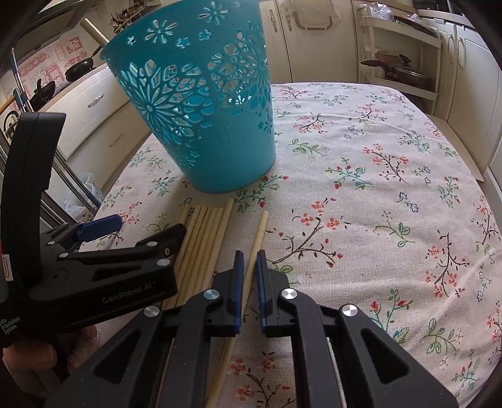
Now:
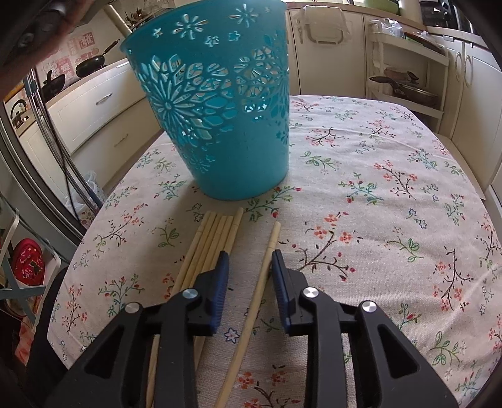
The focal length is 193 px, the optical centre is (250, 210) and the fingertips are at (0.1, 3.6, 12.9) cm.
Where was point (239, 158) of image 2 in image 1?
[222, 151]
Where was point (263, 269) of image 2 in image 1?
[252, 258]
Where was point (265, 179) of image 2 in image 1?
[252, 169]
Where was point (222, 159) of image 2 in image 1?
[206, 154]
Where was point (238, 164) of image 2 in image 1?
[222, 157]
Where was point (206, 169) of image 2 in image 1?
[192, 164]
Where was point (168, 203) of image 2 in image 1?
[161, 199]
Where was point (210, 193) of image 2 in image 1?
[199, 187]
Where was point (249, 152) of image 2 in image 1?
[232, 145]
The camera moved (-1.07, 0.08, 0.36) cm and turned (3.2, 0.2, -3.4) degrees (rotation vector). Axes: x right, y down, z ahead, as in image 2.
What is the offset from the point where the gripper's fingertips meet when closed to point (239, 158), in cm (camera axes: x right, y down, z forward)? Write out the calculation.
Same point in image 1: (222, 151)
Lens distortion: small
With the camera's turn undone = (222, 151) rotated by (-3.2, -0.2, 3.4) degrees = (225, 161)
Parallax in x = 225 − 239 = -14 px
Pixels from centre = 225 − 250 = -25 px
Depth = (focal length × move right − pixels from centre × move ahead) ÷ parallax = (193 × (-1.07) − (-25) × 0.36) ÷ (-14) = (-206.51 − (-9)) ÷ (-14) = -197.51 ÷ (-14) = 14.1 cm
Right of the camera = (x − centre x) × depth ÷ focal length = (239 − 250) × 14.1 ÷ 193 = -0.8 cm
Down from the camera = (y − centre y) × depth ÷ focal length = (158 − 210) × 14.1 ÷ 193 = -3.8 cm
Offset = (right, down, depth) − fingertips = (-0.8, -3.8, 14.1) − (0.1, 3.6, 12.9) = (-0.9, -7.4, 1.2) cm
Between the fingers? no
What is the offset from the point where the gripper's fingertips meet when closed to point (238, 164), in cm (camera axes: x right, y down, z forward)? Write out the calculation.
Same point in image 1: (222, 157)
Lens distortion: small
With the camera's turn undone = (222, 157) rotated by (-3.2, -0.2, 3.4) degrees = (225, 167)
Parallax in x = 225 − 238 = -13 px
Pixels from centre = 225 − 250 = -25 px
Depth = (focal length × move right − pixels from centre × move ahead) ÷ parallax = (193 × (-1.07) − (-25) × 0.36) ÷ (-13) = (-206.51 − (-9)) ÷ (-13) = -197.51 ÷ (-13) = 15.2 cm
Right of the camera = (x − centre x) × depth ÷ focal length = (238 − 250) × 15.2 ÷ 193 = -0.9 cm
Down from the camera = (y − centre y) × depth ÷ focal length = (164 − 210) × 15.2 ÷ 193 = -3.6 cm
Offset = (right, down, depth) − fingertips = (-0.9, -3.6, 15.2) − (0.1, 3.6, 12.9) = (-1.0, -7.2, 2.3) cm
Between the fingers? no
